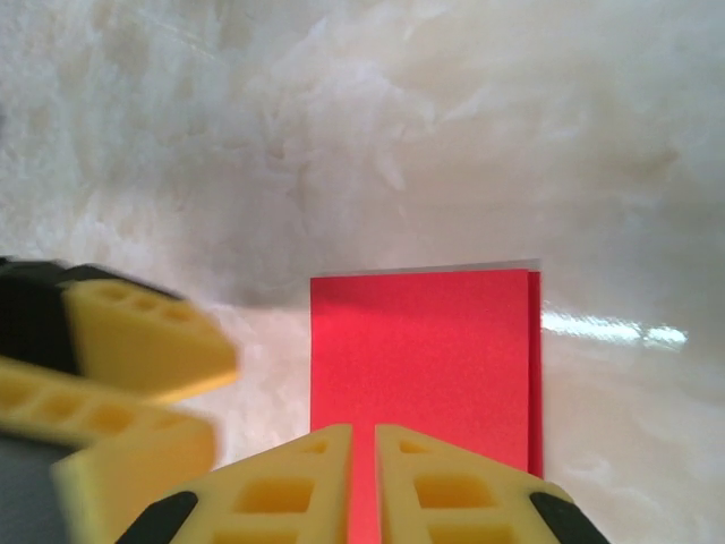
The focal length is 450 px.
- distance camera to the spot at pixel 465,290: 15.4 cm.
- deeper of the spot at pixel 28,24 and the spot at pixel 685,178: The spot at pixel 28,24.
- the spot at pixel 576,190 depth value: 13.4 cm.
- the spot at pixel 6,90 distance from viewpoint: 46.5 cm.
- camera-to-spot at pixel 241,37 distance: 23.1 cm.
- est. distance the spot at pixel 423,444 to the spot at pixel 6,90: 59.1 cm.
- range to the spot at pixel 423,444: 7.9 cm.
